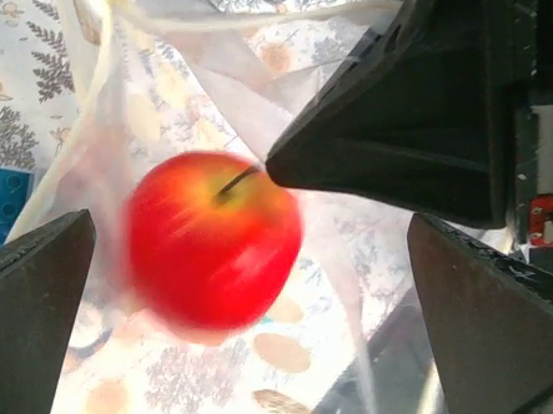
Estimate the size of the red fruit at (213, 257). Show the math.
True span ~ 7.5 cm
Edges: (213, 152), (213, 329)
Span in pixels = 329 - 152 = 177 px
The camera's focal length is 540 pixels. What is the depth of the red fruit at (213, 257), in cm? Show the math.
Depth = focal length * true span / span in pixels = 540 * 7.5 / 177 = 22.9 cm
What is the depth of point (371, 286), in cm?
46.8
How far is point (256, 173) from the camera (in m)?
0.232
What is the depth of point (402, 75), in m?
0.141
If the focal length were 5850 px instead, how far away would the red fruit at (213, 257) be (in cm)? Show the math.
Depth = focal length * true span / span in pixels = 5850 * 7.5 / 177 = 247.9 cm
